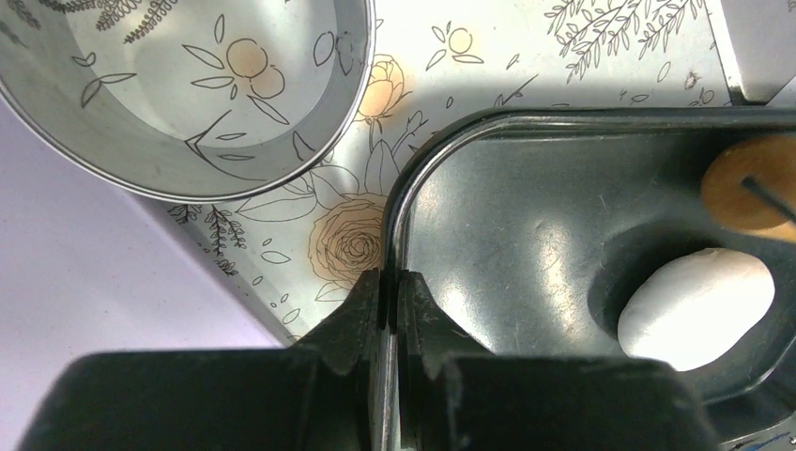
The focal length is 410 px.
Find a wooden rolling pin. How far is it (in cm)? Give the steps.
Pixel: (750, 176)
Opposite edges: (748, 141), (748, 233)
Apparent size = 233 − 141 = 92 px
True size ≈ 3.8 cm
Depth = focal length × true size / apparent size = 410 × 3.8 / 92 = 16.9 cm
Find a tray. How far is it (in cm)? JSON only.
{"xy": [545, 207], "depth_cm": 16.4}
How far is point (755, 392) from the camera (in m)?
0.29
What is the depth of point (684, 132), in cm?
16.3
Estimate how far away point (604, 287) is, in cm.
19.7
